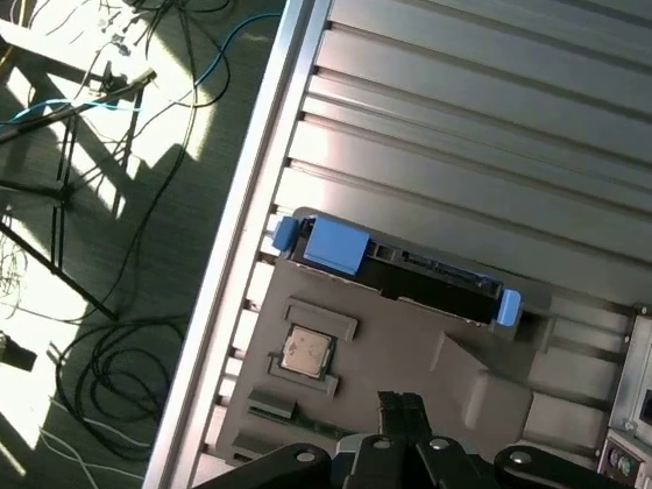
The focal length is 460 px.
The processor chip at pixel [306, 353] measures 0.035 m across.
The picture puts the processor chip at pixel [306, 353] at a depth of 0.355 m.
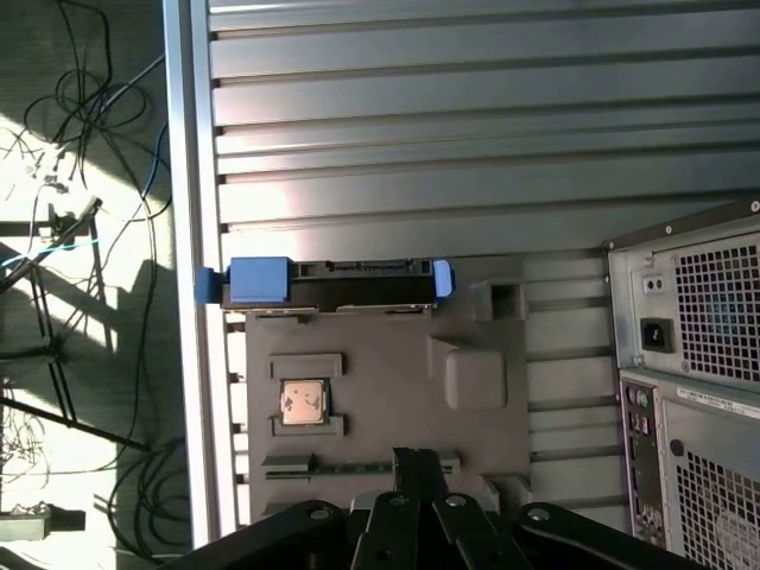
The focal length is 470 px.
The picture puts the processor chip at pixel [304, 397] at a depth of 0.357 m.
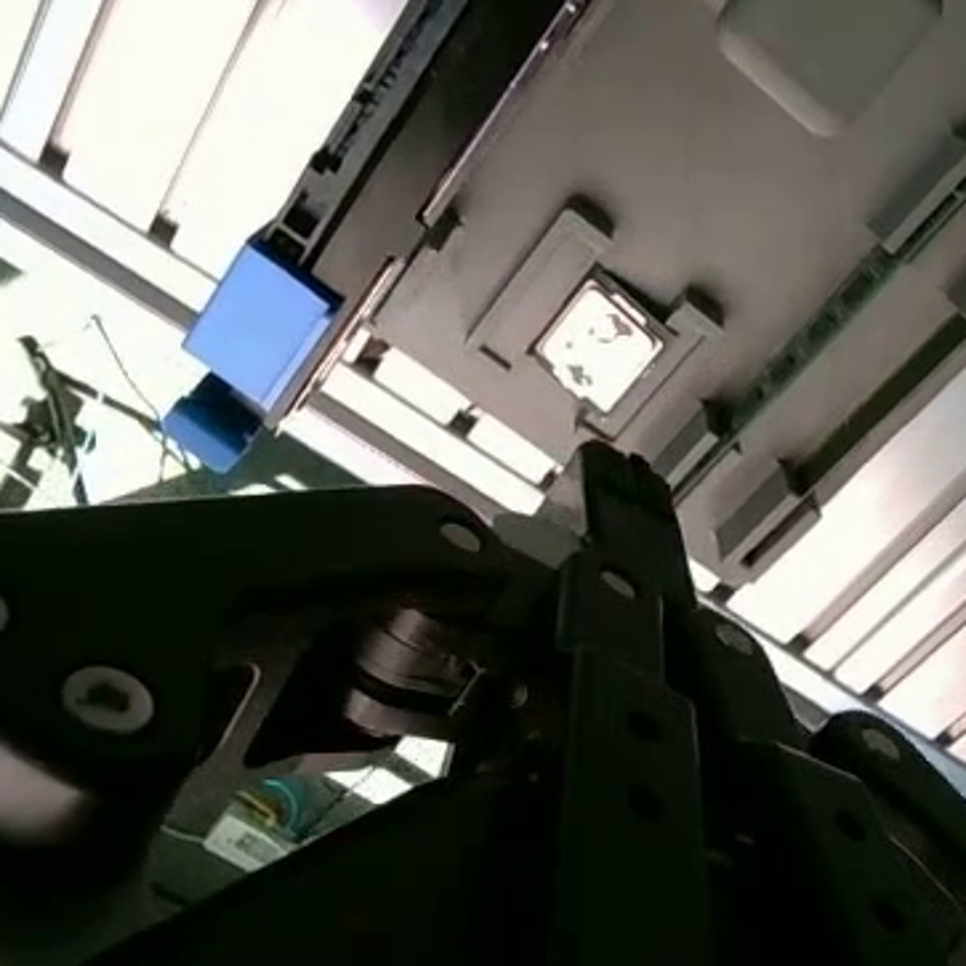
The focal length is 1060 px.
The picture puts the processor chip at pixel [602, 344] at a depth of 0.345 m.
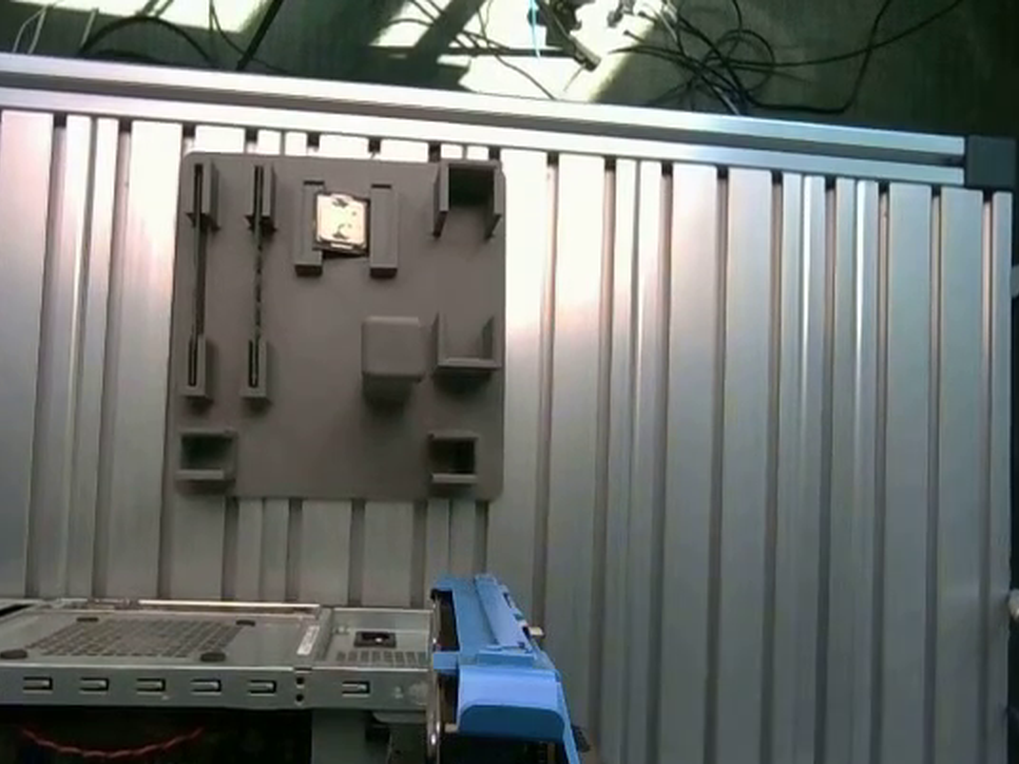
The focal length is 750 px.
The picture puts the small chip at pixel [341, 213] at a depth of 0.472 m.
